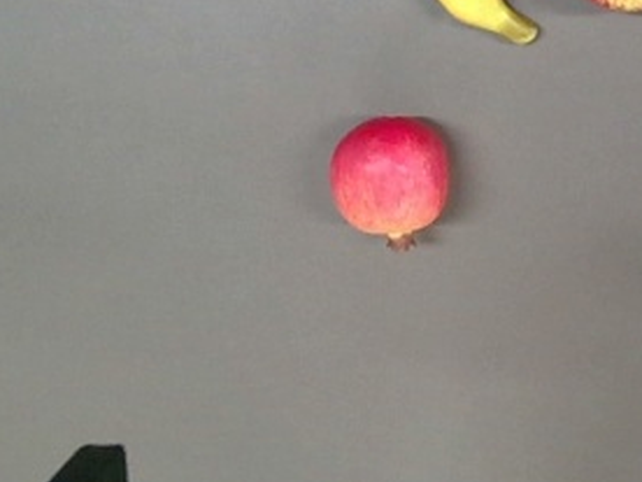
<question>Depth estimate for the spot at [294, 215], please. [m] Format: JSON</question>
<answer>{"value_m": 0.657}</answer>
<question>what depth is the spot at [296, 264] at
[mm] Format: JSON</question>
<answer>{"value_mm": 667}</answer>
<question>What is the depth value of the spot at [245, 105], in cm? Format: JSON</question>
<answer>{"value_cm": 64.4}</answer>
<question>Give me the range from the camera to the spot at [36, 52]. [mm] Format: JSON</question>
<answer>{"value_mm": 676}</answer>
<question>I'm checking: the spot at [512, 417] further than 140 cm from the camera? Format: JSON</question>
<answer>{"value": false}</answer>
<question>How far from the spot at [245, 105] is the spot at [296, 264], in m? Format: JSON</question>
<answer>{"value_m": 0.119}</answer>
